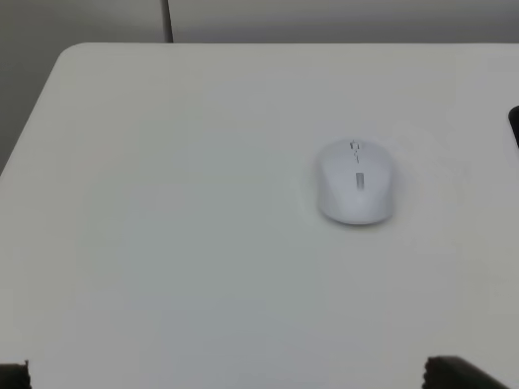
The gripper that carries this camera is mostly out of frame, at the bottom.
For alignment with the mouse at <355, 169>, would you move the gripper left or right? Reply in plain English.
The lateral correction needed for the mouse at <355, 169> is to the right.

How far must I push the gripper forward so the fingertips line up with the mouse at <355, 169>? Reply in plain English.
Looking down the gripper's axis, the fingertips are behind the mouse at <355, 169> by 33.8 cm.

